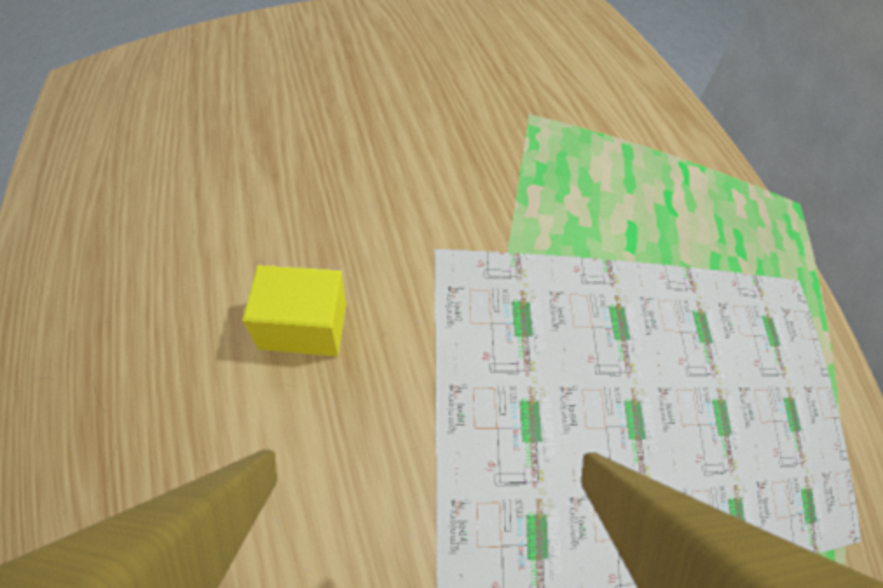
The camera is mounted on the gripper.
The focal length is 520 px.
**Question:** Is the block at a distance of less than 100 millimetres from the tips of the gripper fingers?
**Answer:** No.

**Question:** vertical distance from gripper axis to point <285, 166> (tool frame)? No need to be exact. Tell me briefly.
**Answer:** Around 134 millimetres up, I think.

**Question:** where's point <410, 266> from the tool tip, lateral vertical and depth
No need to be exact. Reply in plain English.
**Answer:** 12 millimetres left, 58 millimetres up and 190 millimetres forward to reach point <410, 266>.

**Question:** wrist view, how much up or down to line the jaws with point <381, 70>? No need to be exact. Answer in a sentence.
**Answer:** That's 236 millimetres up, gripper frame.

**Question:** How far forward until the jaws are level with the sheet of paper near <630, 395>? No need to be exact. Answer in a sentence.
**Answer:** It's 151 millimetres.

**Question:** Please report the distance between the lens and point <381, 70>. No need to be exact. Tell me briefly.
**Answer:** Approximately 409 millimetres.

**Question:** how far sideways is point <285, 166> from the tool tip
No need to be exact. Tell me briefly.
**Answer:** Estimate: 105 millimetres left.

